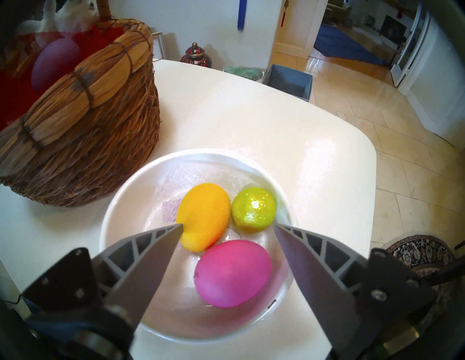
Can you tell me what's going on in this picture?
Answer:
A gripper is reaching over a white bowl holding three colourful egg-shaped objects on a white table, with a wicker basket beside it and a tiled floor beyond.
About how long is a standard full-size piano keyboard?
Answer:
A standard 88-key piano keyboard is about 1.2 metres long.
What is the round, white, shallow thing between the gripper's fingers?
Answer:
A white bowl
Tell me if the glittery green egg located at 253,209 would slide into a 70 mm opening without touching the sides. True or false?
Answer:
true
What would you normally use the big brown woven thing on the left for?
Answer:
It is normally used for holding or carrying things.
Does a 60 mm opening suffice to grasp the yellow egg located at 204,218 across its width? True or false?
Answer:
true
